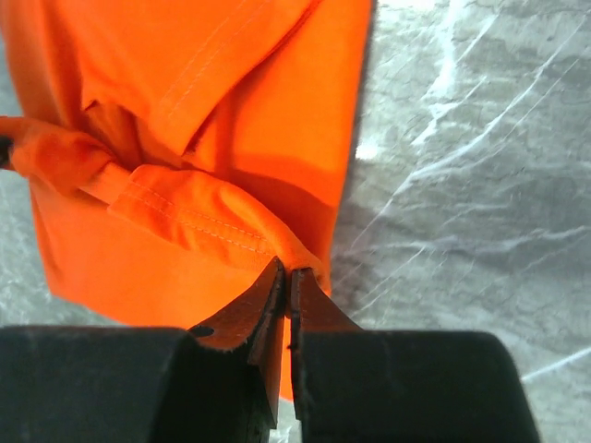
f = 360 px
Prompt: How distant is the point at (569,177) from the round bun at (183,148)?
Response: Not in frame

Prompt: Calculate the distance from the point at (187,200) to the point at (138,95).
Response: 56 mm

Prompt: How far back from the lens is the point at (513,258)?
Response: 151 mm

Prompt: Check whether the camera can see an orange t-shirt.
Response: Yes

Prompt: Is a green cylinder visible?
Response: No

